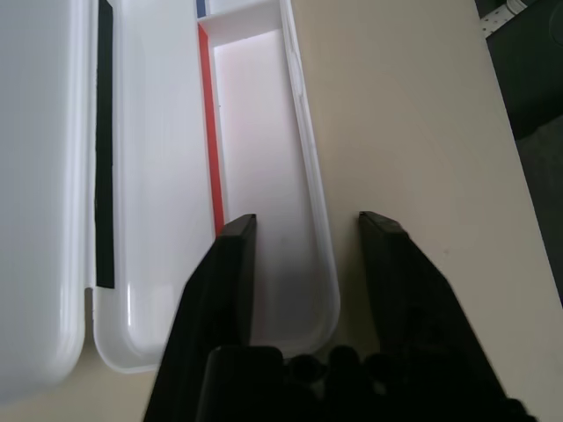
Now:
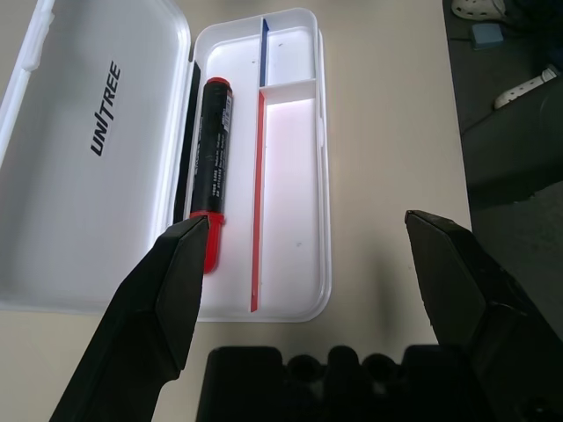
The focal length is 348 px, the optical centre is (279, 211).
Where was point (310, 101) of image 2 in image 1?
[275, 33]
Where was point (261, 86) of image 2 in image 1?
[200, 17]
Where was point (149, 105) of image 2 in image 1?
[30, 61]
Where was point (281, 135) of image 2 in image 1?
[238, 87]
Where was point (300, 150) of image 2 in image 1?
[268, 104]
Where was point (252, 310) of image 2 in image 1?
hidden
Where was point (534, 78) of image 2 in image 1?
[498, 8]
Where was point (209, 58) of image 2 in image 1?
out of view
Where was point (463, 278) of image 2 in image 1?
on the gripper
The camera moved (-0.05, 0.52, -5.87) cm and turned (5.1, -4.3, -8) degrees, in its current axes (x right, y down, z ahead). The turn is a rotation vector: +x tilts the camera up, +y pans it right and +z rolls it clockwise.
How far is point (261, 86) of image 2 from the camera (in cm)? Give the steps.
Same point in image 1: (200, 17)
Lens distortion: small
With the camera's turn undone = (200, 17) rotated by (-5.1, 4.3, 8) degrees = (254, 51)
Parallax in y = 51 − 86 = -35 px
Pixels from centre = 51 − 211 = -160 px
Depth = (focal length × move down − pixels from centre × move ahead) ÷ parallax = (348 × 0.52 − (-160) × (-5.87)) ÷ (-35) = (180.96 − 939.2) ÷ (-35) = -758.24 ÷ (-35) = 21.7 cm
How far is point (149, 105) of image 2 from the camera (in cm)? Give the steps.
Same point in image 1: (30, 61)
Lens distortion: small
With the camera's turn undone = (30, 61) rotated by (-5.1, 4.3, 8) degrees = (94, 74)
Parallax in x = 94 − 149 = -55 px
Pixels from centre = 94 − 279 = -185 px
Depth = (focal length × move right − pixels from centre × move ahead) ÷ parallax = (348 × (-0.05) − (-185) × (-5.87)) ÷ (-55) = (-17.4 − 1085.95) ÷ (-55) = -1103.35 ÷ (-55) = 20.1 cm
